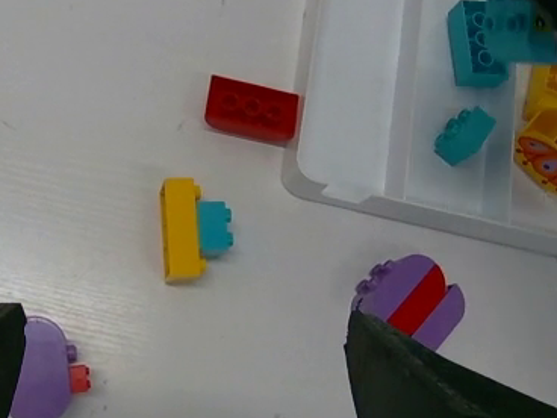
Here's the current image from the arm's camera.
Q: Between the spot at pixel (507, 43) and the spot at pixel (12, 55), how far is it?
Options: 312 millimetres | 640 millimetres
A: 312 millimetres
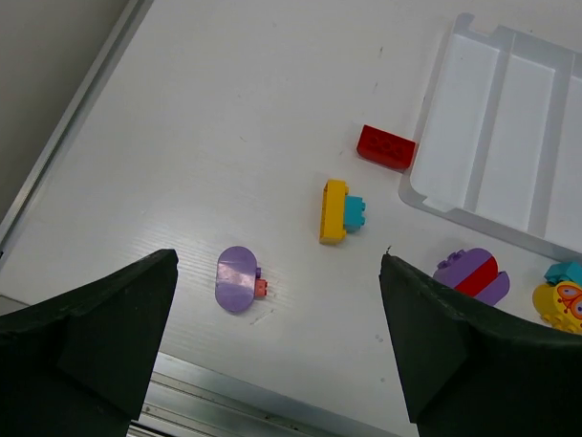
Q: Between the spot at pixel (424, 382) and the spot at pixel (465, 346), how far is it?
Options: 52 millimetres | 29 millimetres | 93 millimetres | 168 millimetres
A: 29 millimetres
